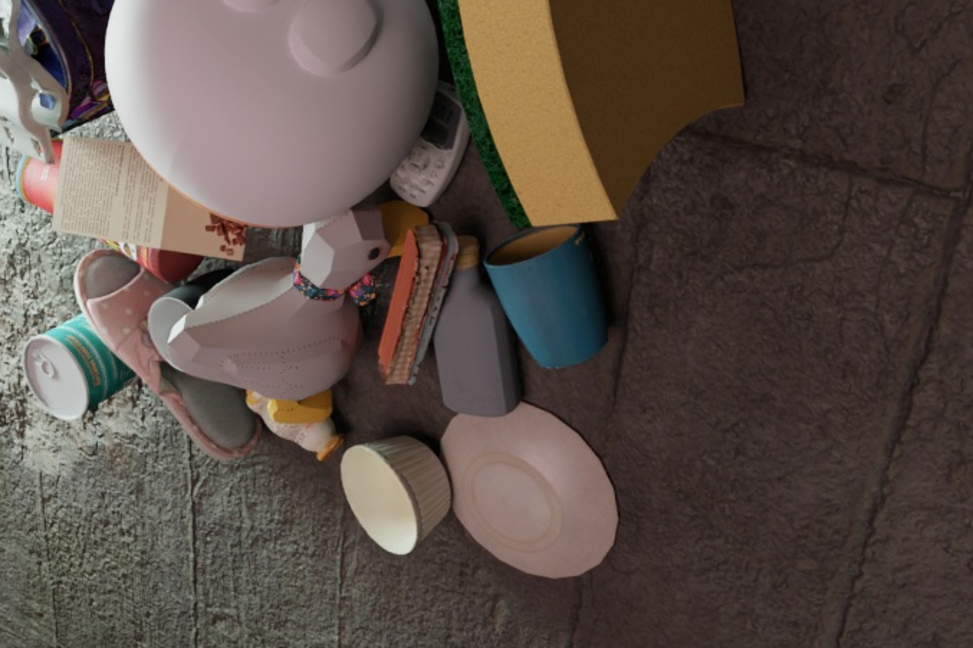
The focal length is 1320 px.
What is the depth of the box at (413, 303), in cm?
117.2
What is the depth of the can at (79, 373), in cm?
145.6
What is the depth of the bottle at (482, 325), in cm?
118.0
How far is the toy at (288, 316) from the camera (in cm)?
122.2
